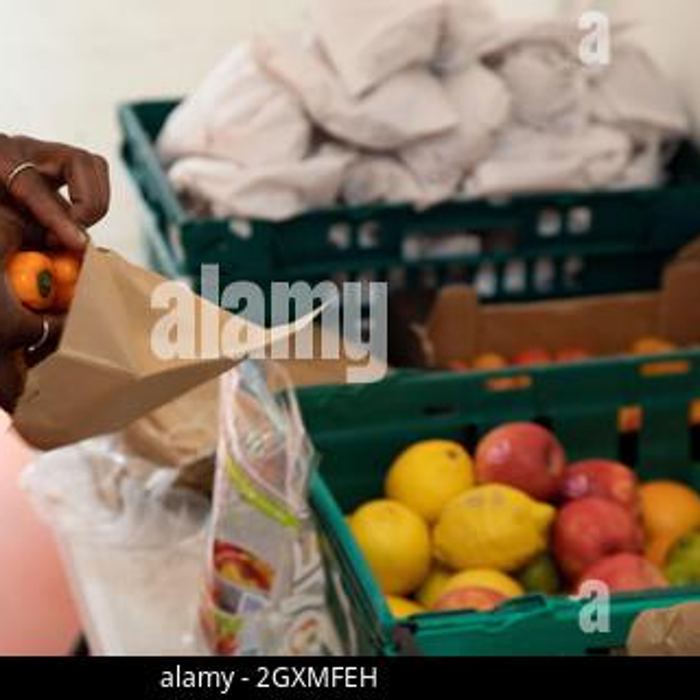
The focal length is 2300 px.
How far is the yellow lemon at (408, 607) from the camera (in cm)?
174.3
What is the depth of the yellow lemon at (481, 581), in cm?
172.7
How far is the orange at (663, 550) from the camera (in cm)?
181.8
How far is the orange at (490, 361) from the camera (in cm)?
207.9
